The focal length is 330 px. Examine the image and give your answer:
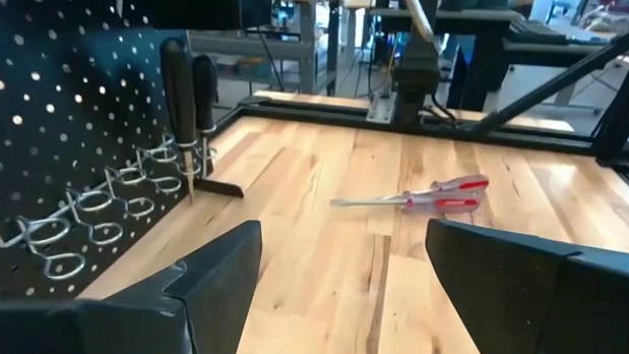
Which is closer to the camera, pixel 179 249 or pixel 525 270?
pixel 525 270

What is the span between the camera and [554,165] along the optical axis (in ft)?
1.860

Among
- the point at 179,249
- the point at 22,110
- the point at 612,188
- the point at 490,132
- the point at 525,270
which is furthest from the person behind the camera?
the point at 490,132

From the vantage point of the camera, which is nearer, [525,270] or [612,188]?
[525,270]

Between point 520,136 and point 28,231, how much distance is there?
73.7cm

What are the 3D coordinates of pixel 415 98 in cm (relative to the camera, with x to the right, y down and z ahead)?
(20.0, -15.6, 64.9)

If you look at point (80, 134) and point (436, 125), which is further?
point (436, 125)

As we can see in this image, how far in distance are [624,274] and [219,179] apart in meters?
0.515

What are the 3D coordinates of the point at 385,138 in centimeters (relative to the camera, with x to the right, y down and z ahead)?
(14.3, -7.6, 65.8)

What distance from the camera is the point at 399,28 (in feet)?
3.389

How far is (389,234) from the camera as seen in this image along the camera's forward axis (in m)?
0.417

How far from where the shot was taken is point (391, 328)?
304mm

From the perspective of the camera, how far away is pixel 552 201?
47.6cm

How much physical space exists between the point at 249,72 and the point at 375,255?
235.0 cm

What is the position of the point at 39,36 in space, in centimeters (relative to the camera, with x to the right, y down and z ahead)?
(-20.4, -10.4, 24.5)

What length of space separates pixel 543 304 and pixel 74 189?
0.340m

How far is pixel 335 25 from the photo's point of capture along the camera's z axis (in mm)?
2465

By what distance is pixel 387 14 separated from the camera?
102.7cm

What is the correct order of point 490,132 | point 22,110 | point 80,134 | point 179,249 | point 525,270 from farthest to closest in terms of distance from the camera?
point 490,132 → point 179,249 → point 80,134 → point 22,110 → point 525,270

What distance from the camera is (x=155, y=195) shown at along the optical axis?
1.272 ft

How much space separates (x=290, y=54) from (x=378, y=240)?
2018 mm

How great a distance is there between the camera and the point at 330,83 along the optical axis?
2.608 metres

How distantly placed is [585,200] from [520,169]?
0.105m
